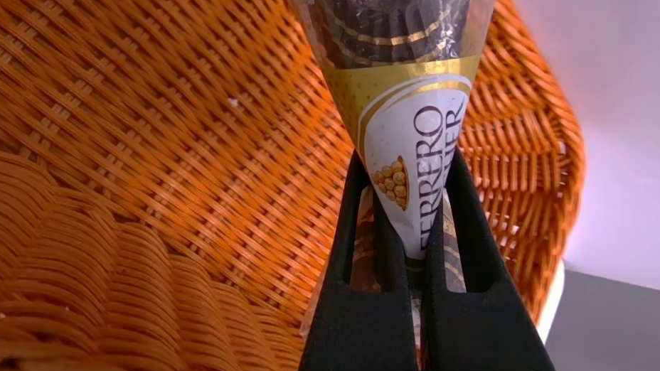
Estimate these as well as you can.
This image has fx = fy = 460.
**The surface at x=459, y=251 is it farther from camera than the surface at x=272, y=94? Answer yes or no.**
No

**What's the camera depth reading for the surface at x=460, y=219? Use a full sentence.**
Relative to the camera, the surface at x=460, y=219 sits at a depth of 9.1 cm.

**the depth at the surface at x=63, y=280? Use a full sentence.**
The camera sees the surface at x=63, y=280 at a depth of 12.4 cm.

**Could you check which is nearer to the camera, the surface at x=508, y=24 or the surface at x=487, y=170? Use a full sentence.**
Between the surface at x=508, y=24 and the surface at x=487, y=170, the one closer to the camera is the surface at x=508, y=24.

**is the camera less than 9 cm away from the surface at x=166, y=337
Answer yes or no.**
No

